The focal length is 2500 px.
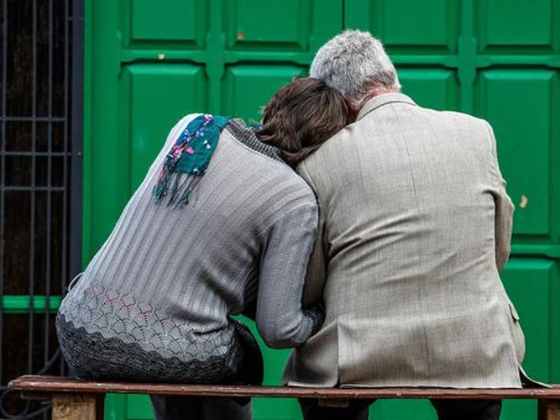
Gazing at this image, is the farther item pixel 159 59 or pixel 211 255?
pixel 159 59

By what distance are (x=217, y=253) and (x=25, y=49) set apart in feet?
12.9

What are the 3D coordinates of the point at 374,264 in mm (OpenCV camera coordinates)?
(258, 147, 6802)

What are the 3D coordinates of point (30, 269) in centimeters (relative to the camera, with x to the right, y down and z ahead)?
(-104, 25, 1049)

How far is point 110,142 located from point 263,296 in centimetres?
382

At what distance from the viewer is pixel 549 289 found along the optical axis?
413 inches

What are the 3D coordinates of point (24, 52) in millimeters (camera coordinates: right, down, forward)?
(-1071, -661, 10512)

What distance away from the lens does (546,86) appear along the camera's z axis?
10.5m

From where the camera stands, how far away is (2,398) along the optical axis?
1046 centimetres

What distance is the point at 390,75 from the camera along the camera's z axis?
7.22 metres

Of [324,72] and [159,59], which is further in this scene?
[159,59]

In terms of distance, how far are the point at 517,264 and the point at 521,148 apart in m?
0.49

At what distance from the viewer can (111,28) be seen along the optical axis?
414 inches

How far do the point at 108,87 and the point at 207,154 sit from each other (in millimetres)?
3726

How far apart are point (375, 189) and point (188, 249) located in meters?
0.54

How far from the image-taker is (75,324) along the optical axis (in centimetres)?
681

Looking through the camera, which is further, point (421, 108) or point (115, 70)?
point (115, 70)

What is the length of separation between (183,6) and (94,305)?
3880 mm

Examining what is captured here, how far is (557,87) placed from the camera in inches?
415

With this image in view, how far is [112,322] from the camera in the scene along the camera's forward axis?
22.1 feet

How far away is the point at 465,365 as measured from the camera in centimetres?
682
